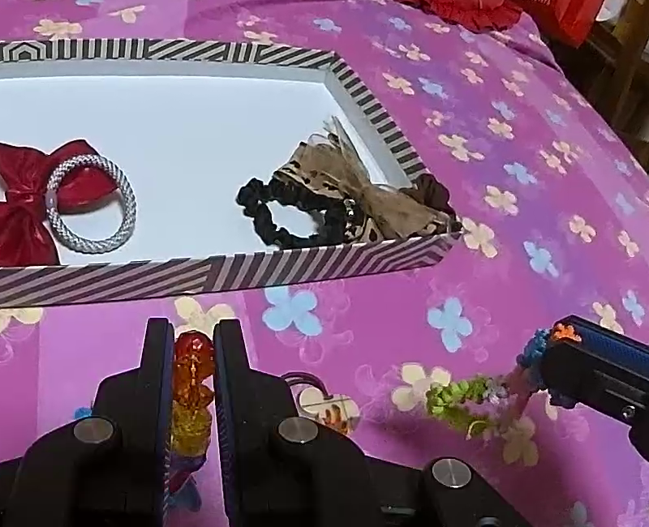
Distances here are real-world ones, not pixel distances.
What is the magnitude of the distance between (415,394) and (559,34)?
119.7cm

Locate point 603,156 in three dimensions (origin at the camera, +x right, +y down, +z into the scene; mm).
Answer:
(428, -140, 652)

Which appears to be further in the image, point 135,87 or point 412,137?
point 412,137

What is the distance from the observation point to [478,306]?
0.354m

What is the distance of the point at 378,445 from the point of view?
0.260 metres

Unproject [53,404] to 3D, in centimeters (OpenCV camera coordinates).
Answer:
(-12.4, 7.1, 20.6)

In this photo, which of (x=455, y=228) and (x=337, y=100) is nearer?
(x=455, y=228)

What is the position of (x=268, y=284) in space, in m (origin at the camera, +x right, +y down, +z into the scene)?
(-0.032, 0.012, 0.293)

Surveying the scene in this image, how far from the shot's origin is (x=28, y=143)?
29.2 centimetres

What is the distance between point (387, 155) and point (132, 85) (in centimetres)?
21.6

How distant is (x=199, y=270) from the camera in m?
0.252

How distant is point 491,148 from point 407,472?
1.608 feet

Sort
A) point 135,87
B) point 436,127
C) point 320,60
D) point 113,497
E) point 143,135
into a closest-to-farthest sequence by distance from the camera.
point 113,497, point 143,135, point 135,87, point 320,60, point 436,127

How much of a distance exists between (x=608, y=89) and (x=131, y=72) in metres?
1.236

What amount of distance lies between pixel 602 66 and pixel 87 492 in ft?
4.769

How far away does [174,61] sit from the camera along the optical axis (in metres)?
0.382

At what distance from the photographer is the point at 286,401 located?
0.094 meters

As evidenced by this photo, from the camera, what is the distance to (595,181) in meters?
0.580

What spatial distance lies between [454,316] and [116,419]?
11.37 inches

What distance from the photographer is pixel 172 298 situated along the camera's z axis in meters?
0.268

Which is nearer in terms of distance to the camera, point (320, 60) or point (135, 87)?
point (135, 87)

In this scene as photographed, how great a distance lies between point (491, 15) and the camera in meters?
0.802

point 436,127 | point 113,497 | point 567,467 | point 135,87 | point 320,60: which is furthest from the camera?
point 436,127
